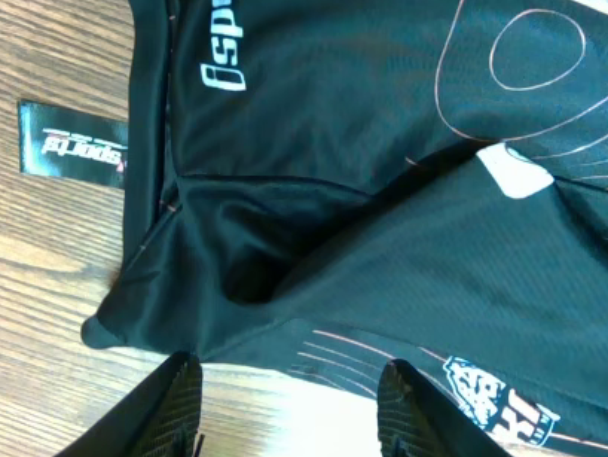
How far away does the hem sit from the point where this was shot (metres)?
0.176 m

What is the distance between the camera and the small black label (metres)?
0.191 m

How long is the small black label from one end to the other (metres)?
0.045 m

